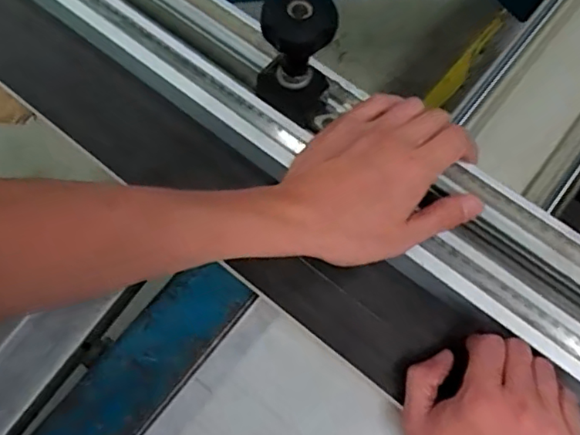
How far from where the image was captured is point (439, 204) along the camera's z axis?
1.305 ft

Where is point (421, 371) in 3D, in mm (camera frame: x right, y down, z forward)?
(91, 107, 407)

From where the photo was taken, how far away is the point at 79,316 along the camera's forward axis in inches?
18.12

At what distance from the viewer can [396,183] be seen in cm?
38.4

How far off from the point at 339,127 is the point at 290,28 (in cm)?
8.6

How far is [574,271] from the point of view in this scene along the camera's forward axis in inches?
15.99

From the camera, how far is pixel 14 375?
0.458 meters

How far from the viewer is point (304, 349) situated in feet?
1.481

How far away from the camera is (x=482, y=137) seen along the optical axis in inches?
26.00

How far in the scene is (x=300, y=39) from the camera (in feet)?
1.201

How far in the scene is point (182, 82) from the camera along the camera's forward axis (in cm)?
48.8

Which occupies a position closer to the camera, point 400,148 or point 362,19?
point 400,148

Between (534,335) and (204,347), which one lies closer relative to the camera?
(534,335)

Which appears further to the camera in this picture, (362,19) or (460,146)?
(362,19)

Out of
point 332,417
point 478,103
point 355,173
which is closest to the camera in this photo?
point 355,173

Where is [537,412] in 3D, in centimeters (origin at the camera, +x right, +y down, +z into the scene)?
(15.2, 12.0, 36.4)

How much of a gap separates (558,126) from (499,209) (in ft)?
1.076

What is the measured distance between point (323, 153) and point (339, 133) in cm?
2.0

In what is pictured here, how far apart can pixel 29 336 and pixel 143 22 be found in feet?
0.900

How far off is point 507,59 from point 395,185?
1.248 feet

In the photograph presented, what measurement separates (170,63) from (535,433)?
1.260 ft

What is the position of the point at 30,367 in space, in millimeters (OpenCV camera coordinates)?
(-206, 119, 458)

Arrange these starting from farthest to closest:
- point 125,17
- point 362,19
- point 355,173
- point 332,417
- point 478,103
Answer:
point 362,19 > point 478,103 > point 125,17 > point 332,417 > point 355,173
